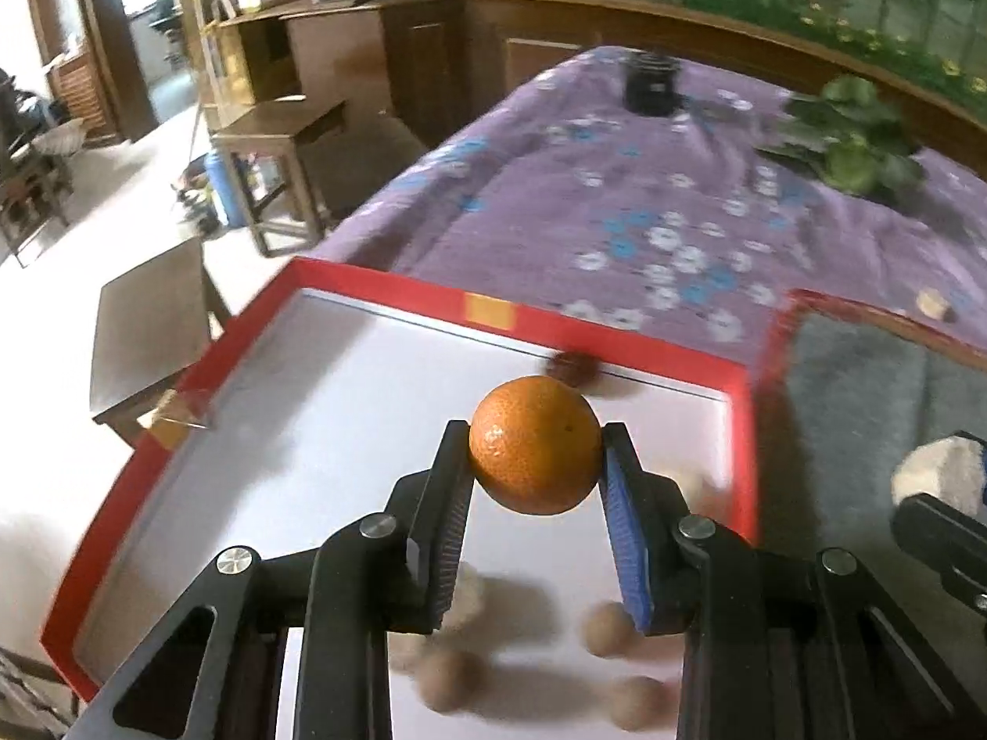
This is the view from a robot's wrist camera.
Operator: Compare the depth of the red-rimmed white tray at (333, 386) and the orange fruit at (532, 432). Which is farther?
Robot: The red-rimmed white tray.
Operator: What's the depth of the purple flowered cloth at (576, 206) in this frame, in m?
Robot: 0.355 metres.
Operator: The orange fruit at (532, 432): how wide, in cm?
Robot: 2.9 centimetres.
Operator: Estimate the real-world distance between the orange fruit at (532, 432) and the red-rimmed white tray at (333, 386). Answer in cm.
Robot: 15.6 centimetres.
